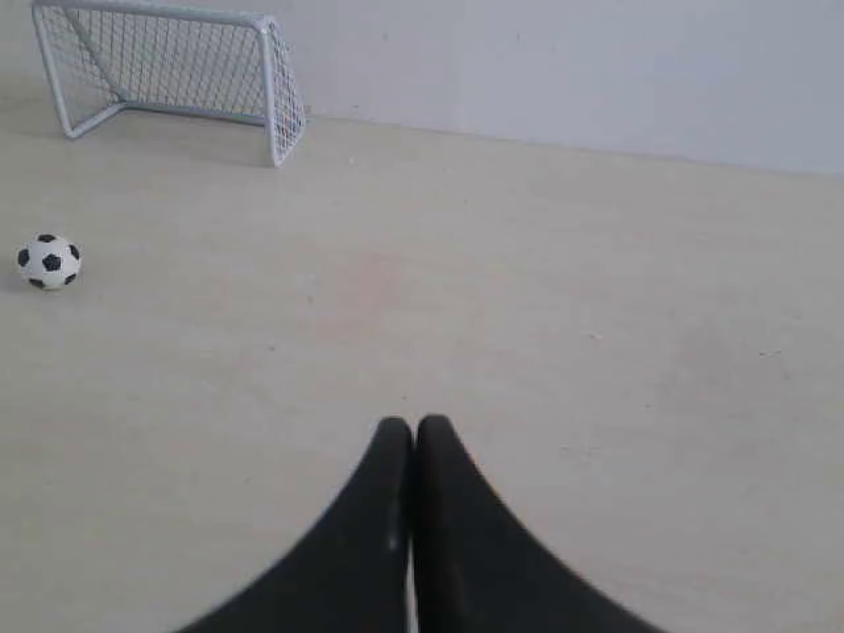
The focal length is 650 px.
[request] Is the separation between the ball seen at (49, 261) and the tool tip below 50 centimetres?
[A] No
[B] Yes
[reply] [B]
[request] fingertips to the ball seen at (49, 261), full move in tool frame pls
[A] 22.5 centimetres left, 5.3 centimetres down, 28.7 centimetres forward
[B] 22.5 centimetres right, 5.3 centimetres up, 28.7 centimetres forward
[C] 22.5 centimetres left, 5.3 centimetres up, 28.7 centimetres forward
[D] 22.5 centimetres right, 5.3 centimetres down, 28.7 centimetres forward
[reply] [A]
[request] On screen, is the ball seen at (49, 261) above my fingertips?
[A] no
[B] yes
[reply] [B]
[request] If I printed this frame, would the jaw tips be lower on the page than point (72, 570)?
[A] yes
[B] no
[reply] [B]
